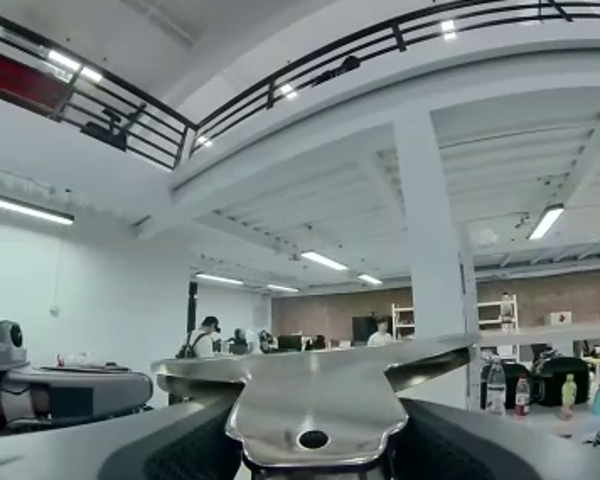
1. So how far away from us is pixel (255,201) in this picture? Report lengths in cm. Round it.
275 centimeters
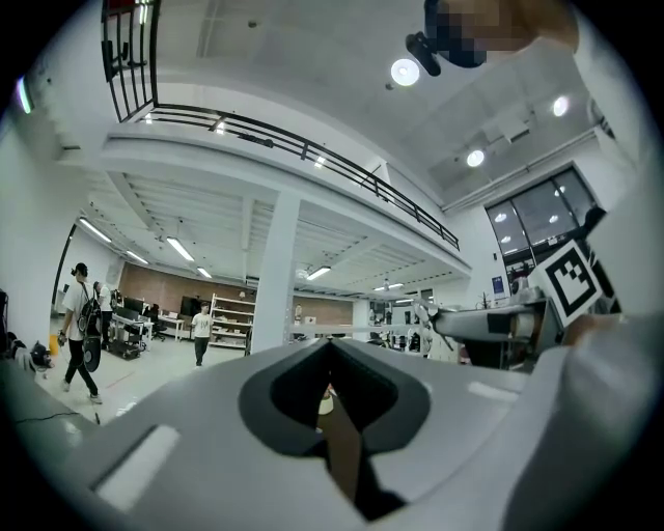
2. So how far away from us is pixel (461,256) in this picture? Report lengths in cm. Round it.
317 centimeters
